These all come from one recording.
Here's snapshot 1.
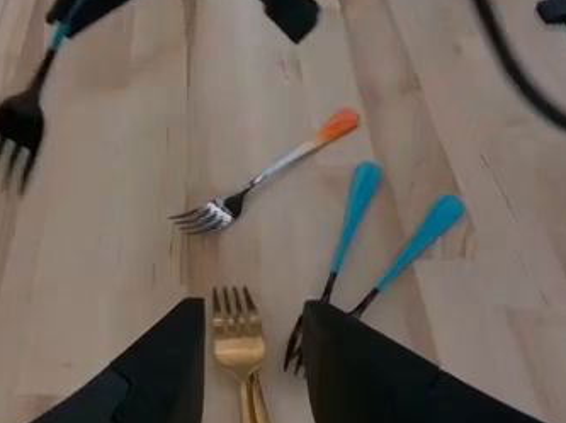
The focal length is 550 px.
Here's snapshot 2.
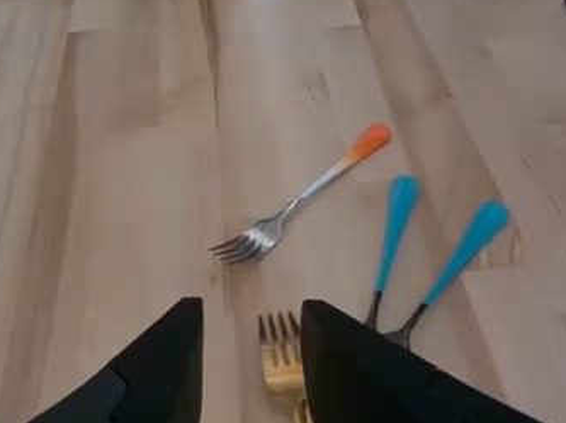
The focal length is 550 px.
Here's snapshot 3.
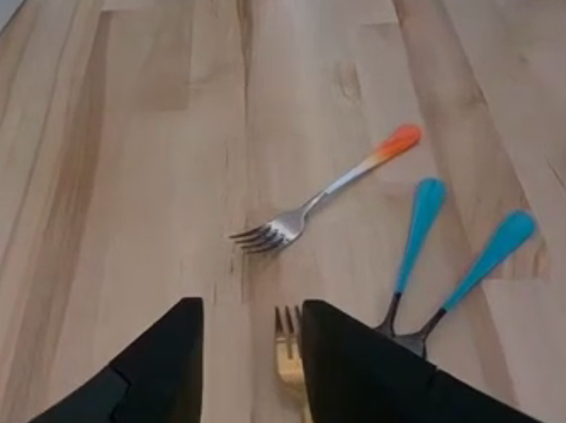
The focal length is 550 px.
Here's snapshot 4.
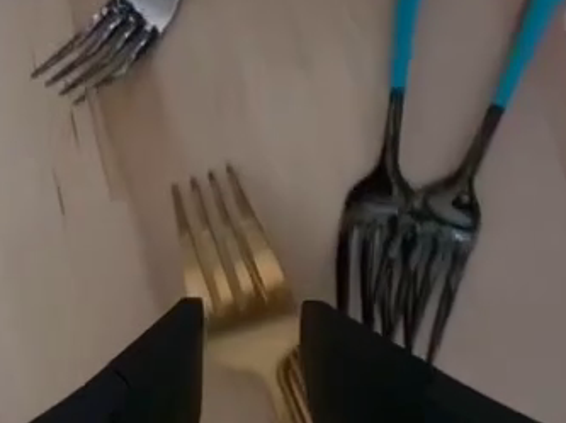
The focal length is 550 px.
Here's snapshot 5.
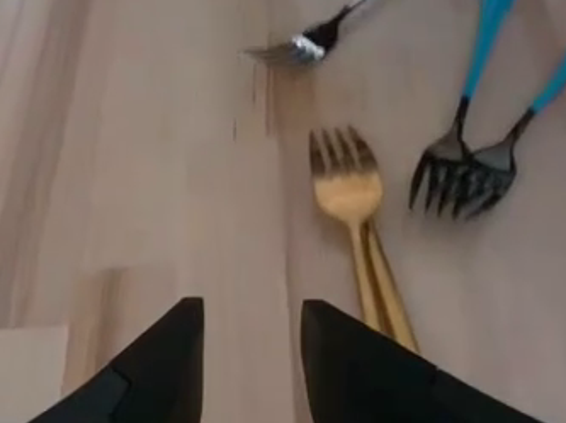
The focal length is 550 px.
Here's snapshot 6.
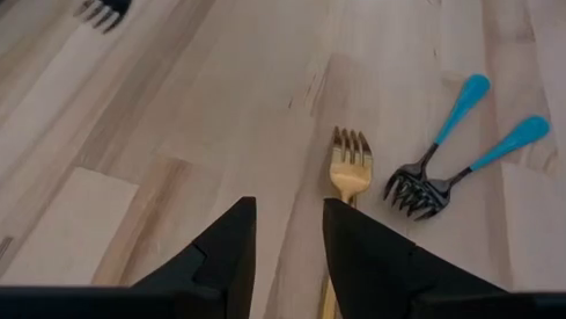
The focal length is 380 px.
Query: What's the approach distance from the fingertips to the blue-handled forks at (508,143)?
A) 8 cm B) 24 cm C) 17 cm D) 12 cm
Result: C
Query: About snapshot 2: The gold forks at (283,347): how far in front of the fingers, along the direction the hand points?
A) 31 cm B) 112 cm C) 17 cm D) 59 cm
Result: C
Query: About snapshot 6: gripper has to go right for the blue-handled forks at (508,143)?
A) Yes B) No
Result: A
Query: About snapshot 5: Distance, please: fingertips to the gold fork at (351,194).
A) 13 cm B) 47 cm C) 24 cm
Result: A
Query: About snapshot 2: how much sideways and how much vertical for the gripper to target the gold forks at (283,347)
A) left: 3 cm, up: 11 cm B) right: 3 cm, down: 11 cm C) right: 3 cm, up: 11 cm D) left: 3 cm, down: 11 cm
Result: B
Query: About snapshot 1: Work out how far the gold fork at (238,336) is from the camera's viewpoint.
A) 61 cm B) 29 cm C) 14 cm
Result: B
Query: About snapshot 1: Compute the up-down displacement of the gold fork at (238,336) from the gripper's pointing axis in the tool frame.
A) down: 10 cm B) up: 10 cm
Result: A
